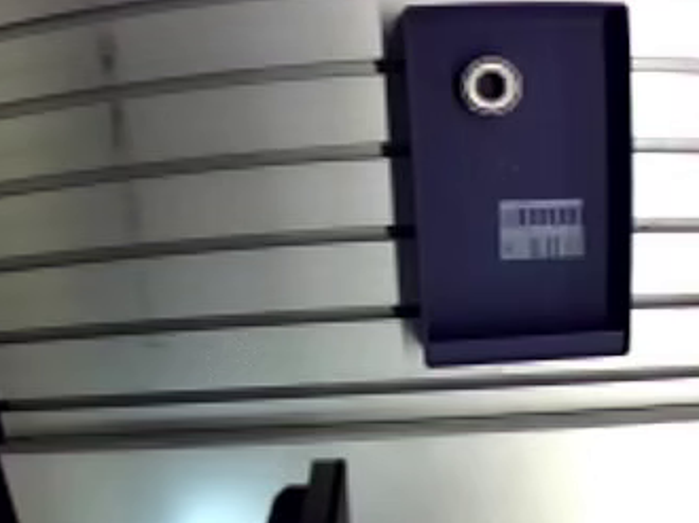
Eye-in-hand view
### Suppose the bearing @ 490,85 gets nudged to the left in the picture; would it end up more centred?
Yes.

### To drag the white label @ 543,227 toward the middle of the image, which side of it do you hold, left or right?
Left.

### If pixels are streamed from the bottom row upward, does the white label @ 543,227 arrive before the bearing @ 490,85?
Yes.

